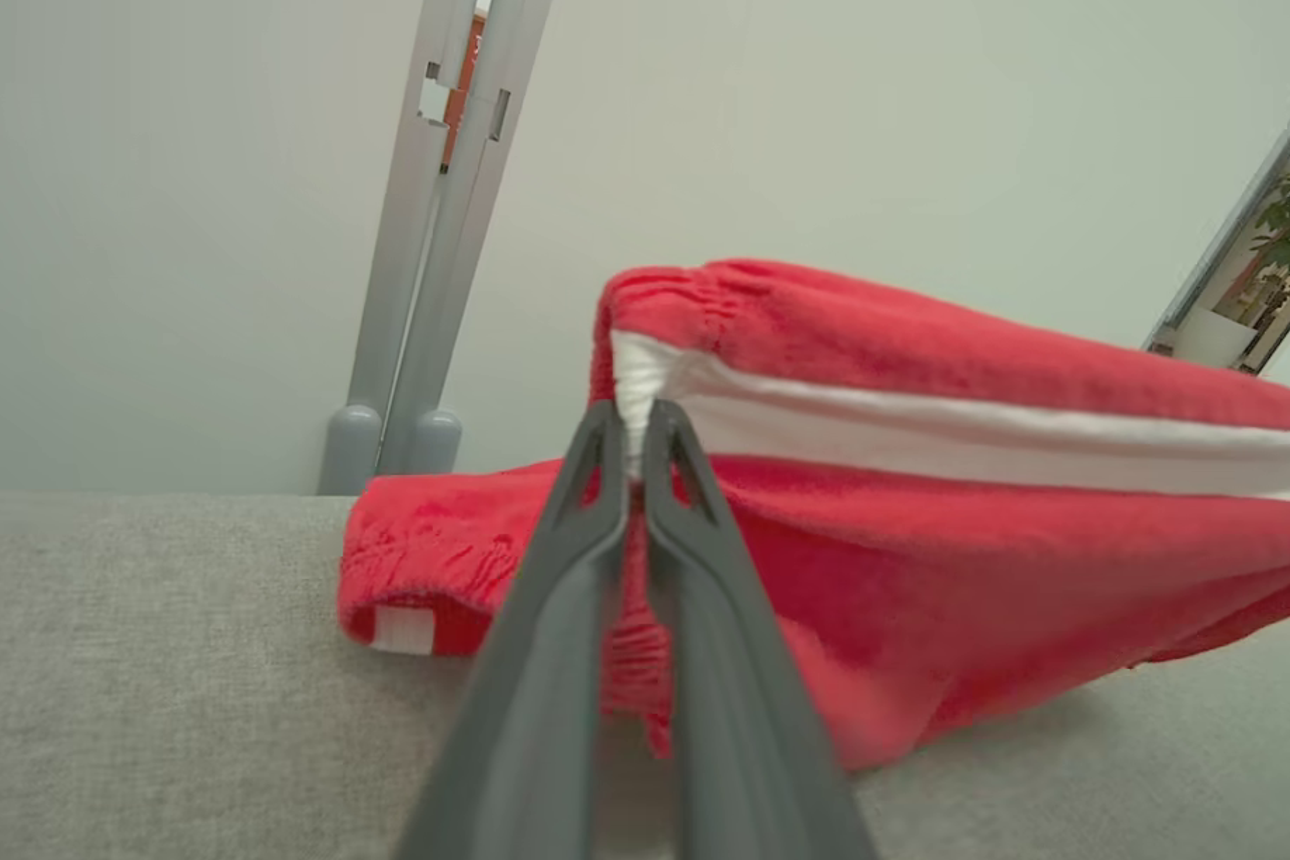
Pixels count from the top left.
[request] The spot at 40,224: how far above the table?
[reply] roughly 0cm
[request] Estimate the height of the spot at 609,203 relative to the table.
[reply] roughly 10cm
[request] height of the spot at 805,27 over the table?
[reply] roughly 28cm
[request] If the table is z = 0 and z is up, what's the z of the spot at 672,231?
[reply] roughly 10cm
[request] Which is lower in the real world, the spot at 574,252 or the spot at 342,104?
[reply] the spot at 574,252
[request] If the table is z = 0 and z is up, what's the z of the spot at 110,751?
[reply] roughly 0cm
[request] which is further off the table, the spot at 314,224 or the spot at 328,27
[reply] the spot at 328,27
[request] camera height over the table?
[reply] roughly 16cm
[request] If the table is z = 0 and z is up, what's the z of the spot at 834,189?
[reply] roughly 17cm
